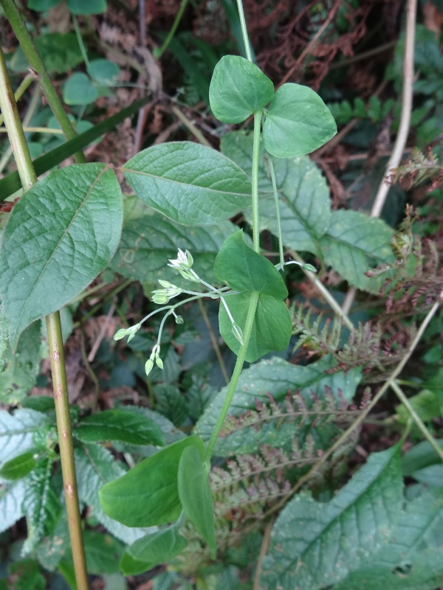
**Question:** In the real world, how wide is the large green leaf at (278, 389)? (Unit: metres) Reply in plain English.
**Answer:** About 0.038 metres.

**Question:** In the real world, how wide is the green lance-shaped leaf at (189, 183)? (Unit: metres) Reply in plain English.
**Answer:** About 0.029 metres.

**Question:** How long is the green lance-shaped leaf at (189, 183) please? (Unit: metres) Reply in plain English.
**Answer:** 0.047 metres.

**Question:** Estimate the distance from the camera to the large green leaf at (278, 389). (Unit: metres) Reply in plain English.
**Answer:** Around 0.272 metres.

